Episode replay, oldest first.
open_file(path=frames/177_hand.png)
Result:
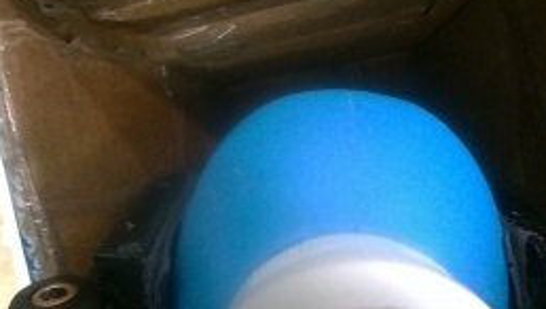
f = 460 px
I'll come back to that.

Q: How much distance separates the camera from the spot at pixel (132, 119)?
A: 11.2 cm.
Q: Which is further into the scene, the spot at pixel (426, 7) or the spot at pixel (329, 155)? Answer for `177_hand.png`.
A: The spot at pixel (426, 7).
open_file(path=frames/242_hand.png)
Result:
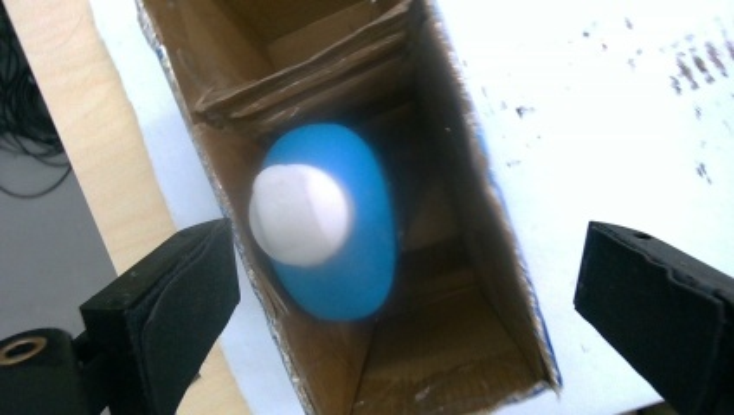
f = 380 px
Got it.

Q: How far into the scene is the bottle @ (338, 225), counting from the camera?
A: 11.8 cm.
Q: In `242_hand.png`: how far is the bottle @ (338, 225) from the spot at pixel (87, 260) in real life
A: 125.9 cm.
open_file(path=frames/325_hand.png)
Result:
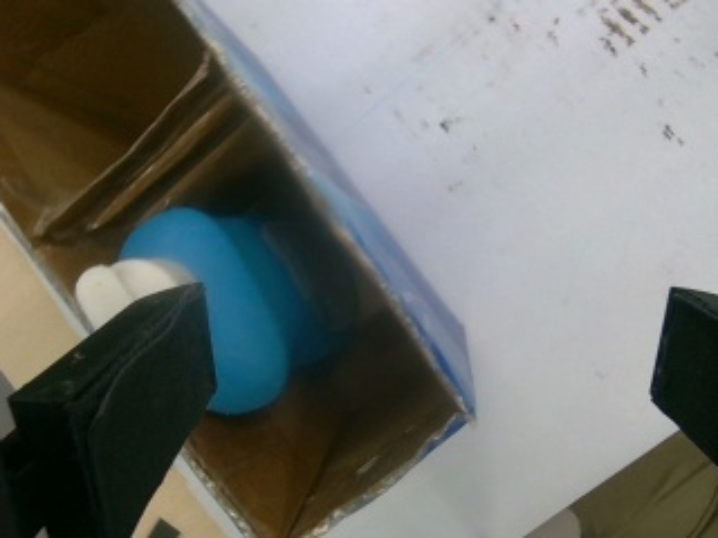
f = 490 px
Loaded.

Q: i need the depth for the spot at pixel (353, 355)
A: 33.6 cm.
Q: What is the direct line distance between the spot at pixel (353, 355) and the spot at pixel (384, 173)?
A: 12.6 cm.
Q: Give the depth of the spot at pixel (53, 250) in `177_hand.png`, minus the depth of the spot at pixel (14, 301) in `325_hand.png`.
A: -32.5 cm.
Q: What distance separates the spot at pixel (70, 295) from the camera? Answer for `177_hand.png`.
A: 7.0 cm.
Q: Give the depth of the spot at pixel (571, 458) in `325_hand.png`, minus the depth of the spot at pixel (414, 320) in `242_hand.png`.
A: 4.9 cm.
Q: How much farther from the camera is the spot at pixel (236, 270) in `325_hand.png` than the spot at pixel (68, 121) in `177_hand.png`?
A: 9.1 cm.
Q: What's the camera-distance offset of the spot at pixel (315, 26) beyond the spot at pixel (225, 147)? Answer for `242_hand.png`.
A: 14.1 cm.
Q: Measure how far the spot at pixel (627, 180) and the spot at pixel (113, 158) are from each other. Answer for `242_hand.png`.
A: 44.6 cm.
